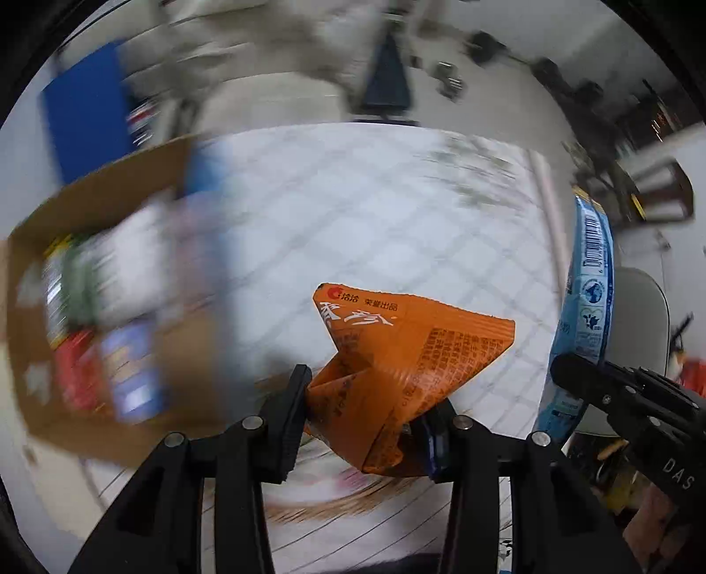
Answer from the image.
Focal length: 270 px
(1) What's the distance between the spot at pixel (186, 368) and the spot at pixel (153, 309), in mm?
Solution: around 72 millimeters
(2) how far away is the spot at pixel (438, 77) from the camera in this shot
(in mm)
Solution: around 1113 millimeters
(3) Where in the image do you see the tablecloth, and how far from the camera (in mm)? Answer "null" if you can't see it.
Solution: (397, 230), 285 millimeters
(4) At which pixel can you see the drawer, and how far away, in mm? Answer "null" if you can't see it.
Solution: null
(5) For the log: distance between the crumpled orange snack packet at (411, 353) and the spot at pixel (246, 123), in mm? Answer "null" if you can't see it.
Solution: around 726 millimeters
